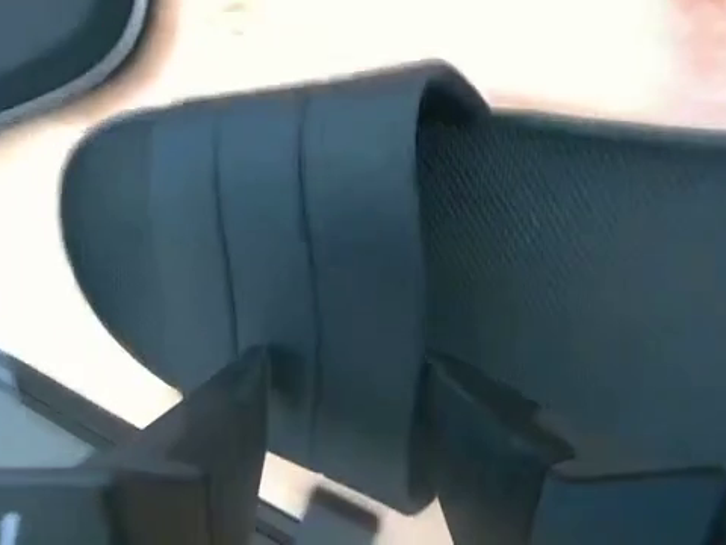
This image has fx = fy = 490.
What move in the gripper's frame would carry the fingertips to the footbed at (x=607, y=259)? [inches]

Right by 2.3 in; up by 0.8 in; forward by 0.4 in

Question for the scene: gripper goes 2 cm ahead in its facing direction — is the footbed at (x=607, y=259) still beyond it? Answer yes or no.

No

